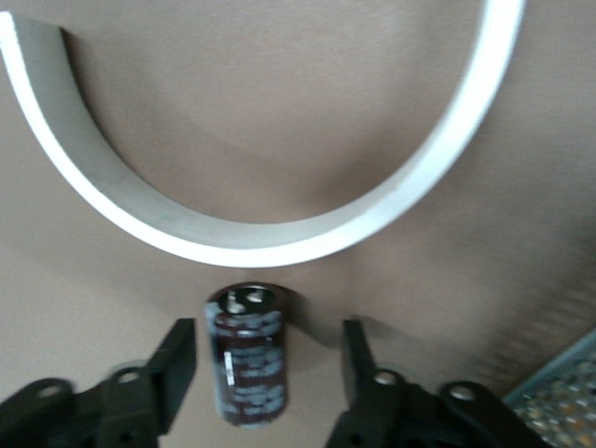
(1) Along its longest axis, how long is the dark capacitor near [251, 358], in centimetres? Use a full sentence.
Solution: The actual length of the dark capacitor near [251, 358] is close to 5.3 cm.
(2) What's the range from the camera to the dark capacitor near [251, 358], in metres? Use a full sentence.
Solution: The dark capacitor near [251, 358] appears at a camera distance of 0.145 m.
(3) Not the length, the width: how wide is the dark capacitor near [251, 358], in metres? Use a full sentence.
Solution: Width-wise, the dark capacitor near [251, 358] comes in at 0.027 m.
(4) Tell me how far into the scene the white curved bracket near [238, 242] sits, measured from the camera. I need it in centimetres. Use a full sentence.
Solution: Looking through the camera, the white curved bracket near [238, 242] is about 14.1 cm away.
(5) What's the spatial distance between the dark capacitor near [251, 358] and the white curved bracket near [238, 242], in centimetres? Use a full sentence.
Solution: The real-world distance between the dark capacitor near [251, 358] and the white curved bracket near [238, 242] is approximately 4.2 cm.
